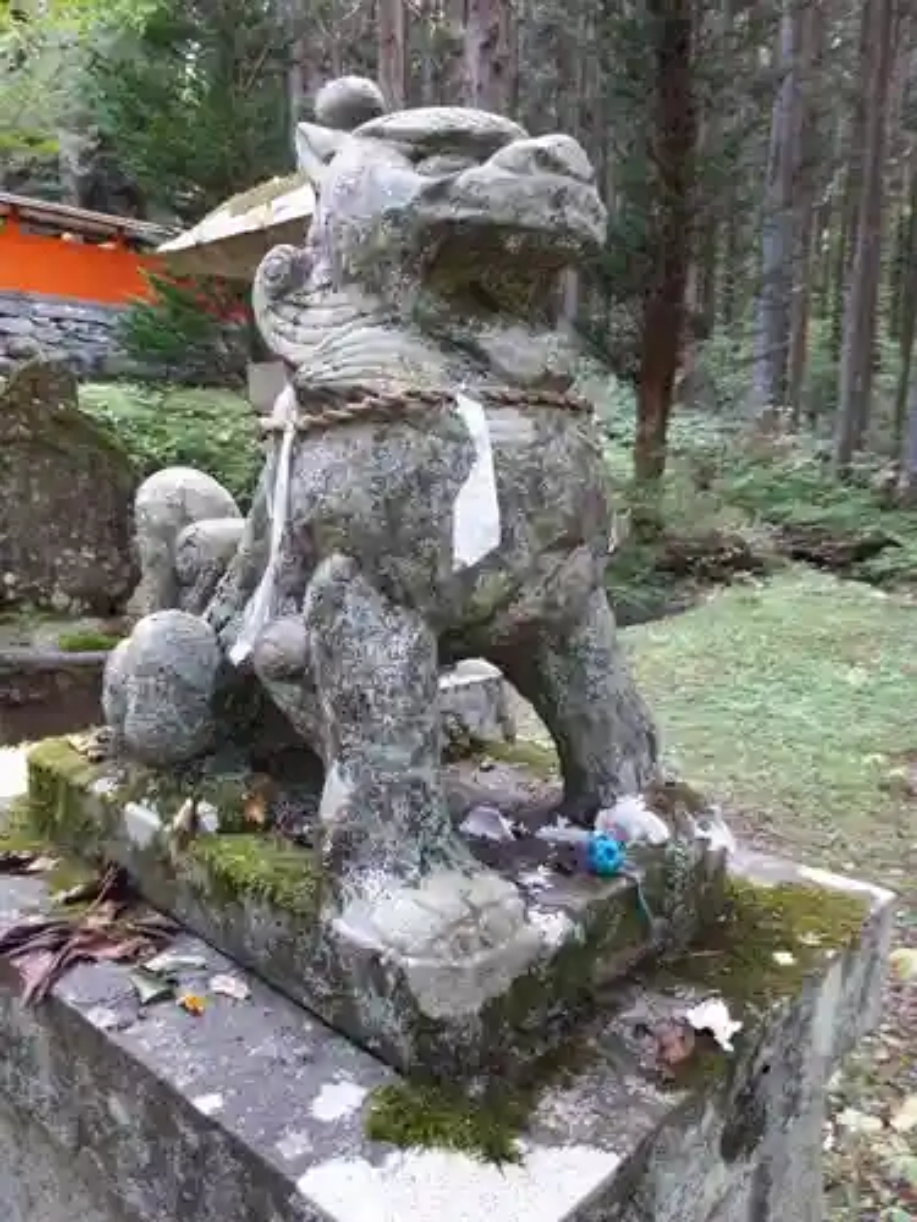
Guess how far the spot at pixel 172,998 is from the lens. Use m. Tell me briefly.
Somewhere near 1.52 metres.
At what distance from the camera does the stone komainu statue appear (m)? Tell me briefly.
About 1.41 metres from the camera.
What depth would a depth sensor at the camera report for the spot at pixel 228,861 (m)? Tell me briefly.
1.55 metres from the camera.
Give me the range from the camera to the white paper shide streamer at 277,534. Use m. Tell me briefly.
Somewhere near 1.51 metres.
